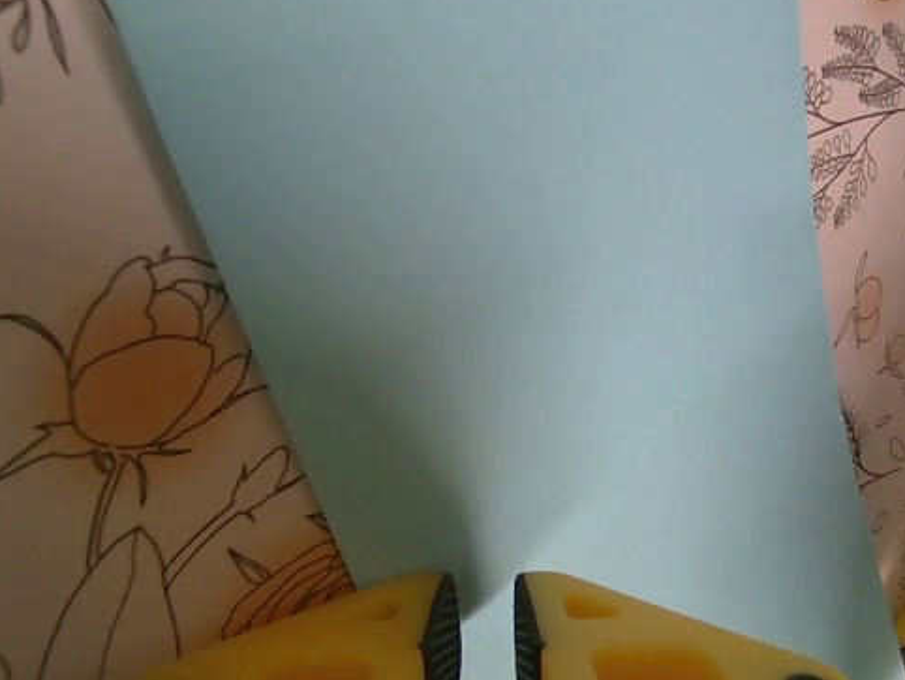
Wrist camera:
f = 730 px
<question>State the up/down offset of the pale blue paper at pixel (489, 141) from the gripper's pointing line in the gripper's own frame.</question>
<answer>Up: 0.055 m</answer>
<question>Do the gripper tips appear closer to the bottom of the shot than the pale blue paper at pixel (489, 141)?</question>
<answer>Yes</answer>
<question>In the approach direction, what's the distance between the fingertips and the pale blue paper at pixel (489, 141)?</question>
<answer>Around 0.017 m</answer>
